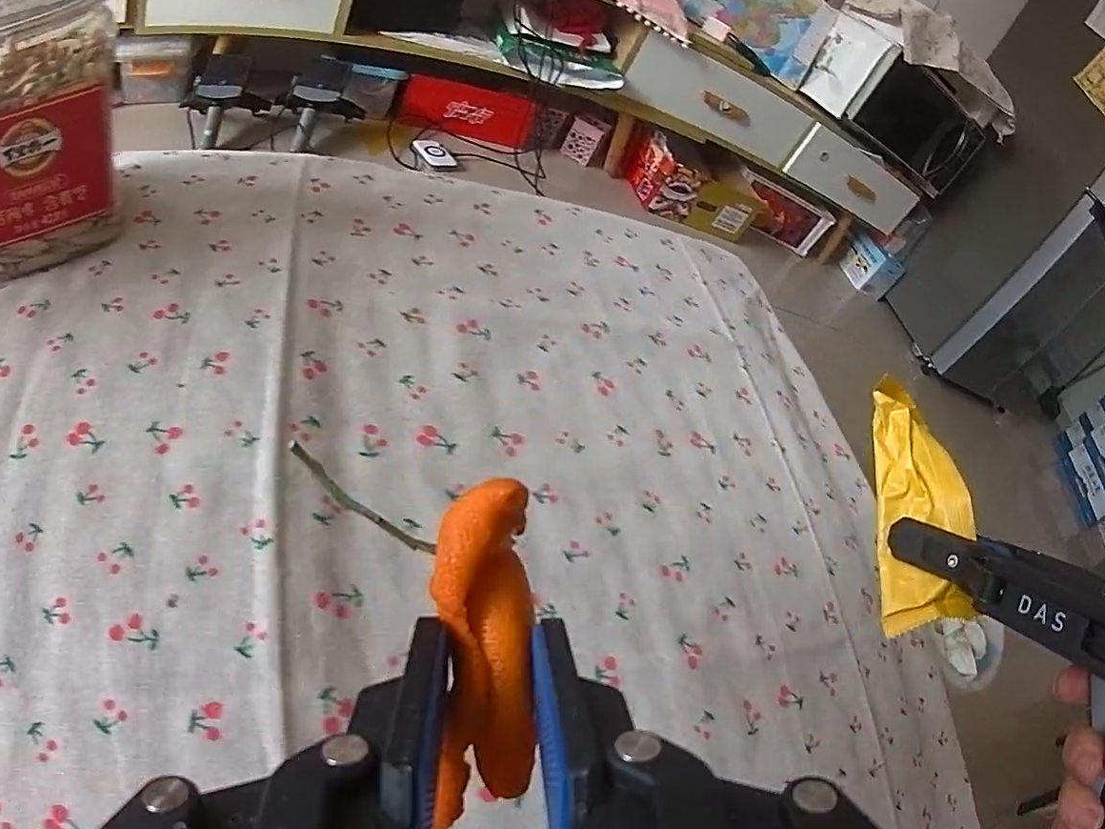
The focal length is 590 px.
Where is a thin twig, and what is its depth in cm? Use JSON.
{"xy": [334, 491], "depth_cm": 23.0}
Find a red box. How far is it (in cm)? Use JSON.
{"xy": [462, 108], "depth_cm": 100.2}
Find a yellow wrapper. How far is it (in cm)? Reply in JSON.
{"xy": [917, 478], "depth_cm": 20.0}
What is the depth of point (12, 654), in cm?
15.1
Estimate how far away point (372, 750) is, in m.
0.073
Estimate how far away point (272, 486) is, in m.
0.218
